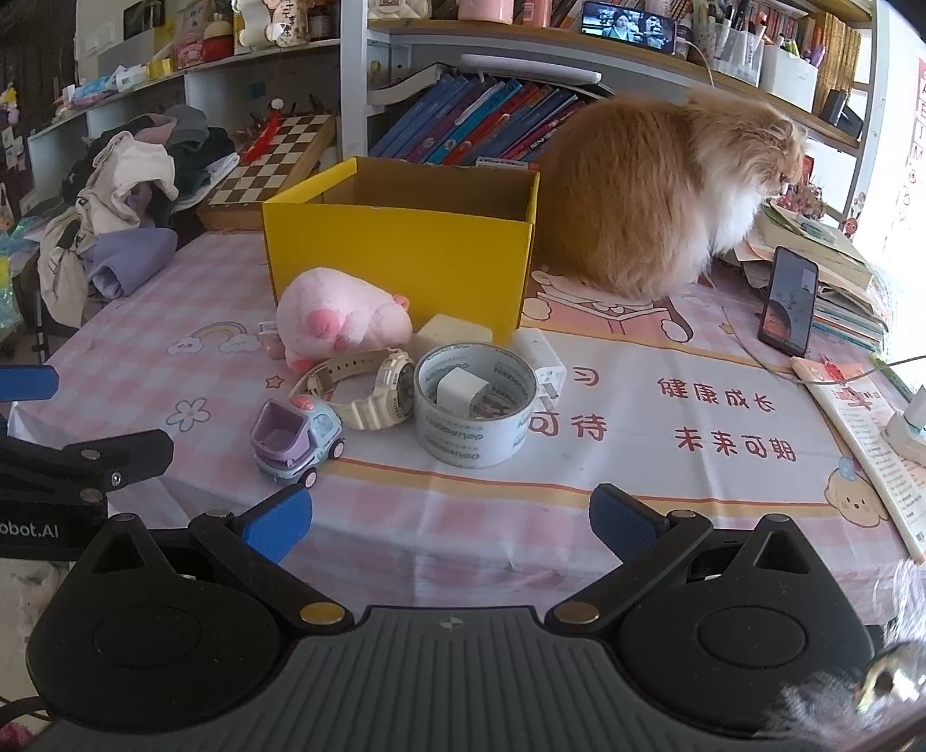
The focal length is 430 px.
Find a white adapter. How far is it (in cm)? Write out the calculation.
Position in the image: (545, 361)
Edge pixels: (520, 328), (558, 396)
Span in the image = √((558 - 520)² + (396 - 328)²) = 78 px
Actual span ≈ 6.0 cm
Depth = focal length · actual span / span in the image = 430 · 6.0 / 78 = 33.1 cm
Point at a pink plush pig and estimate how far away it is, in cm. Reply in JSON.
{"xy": [338, 319], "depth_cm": 29.2}
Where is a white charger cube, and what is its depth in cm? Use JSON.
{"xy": [460, 393], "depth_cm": 30.1}
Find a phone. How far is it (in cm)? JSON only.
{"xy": [787, 301], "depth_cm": 42.7}
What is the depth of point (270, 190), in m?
0.57
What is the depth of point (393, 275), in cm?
35.0
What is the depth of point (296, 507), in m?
0.11
